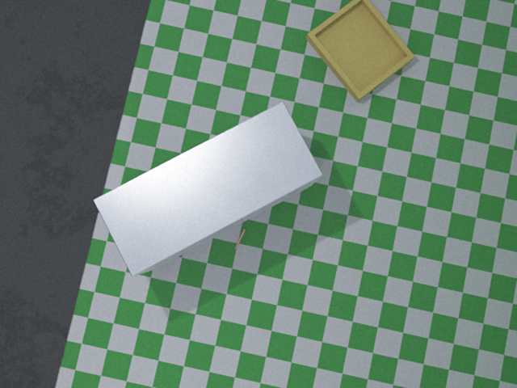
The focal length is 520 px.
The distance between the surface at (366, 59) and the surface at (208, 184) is 32.6 cm.
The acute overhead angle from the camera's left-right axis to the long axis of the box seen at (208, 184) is 28°.
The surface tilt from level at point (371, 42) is 0°.
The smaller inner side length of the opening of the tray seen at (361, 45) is 9.0 cm.
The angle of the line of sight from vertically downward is 5°.
